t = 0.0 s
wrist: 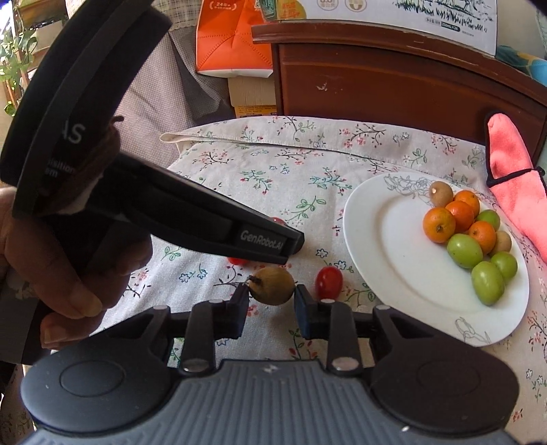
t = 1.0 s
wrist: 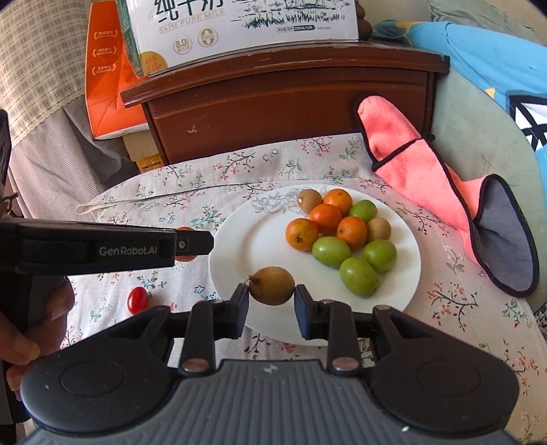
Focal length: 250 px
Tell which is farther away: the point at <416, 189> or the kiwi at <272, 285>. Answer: point at <416, 189>
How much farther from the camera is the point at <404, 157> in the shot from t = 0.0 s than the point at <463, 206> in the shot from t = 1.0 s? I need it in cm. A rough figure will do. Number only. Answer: 8
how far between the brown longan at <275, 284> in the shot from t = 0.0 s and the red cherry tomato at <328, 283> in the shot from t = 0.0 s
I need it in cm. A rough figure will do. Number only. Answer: 5
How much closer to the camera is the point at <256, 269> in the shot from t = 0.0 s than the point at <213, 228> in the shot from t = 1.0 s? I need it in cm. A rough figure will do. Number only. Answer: 10
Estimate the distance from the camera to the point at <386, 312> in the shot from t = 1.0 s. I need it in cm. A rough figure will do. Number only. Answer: 8
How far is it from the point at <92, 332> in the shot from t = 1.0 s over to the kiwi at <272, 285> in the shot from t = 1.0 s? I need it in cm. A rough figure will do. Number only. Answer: 22
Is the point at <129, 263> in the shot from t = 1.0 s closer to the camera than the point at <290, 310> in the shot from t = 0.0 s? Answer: Yes.
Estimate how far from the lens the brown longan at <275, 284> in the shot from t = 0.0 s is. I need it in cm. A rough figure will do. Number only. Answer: 13
